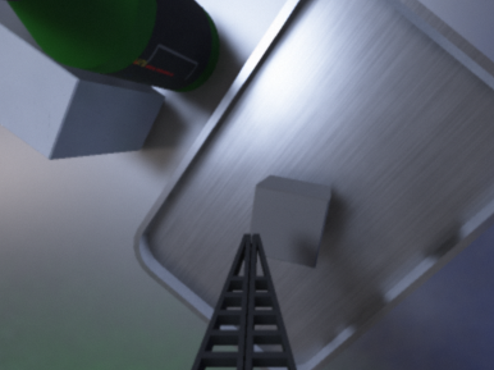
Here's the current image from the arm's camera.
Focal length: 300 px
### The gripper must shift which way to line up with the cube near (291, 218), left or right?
Right.

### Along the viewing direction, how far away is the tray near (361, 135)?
8.5 inches.

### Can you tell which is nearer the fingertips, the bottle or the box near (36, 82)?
The bottle.

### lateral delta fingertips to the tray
Right 2.9 inches.

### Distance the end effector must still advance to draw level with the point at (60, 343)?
1.7 inches.

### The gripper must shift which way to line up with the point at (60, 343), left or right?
Left.

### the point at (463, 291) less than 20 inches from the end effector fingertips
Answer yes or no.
Yes.

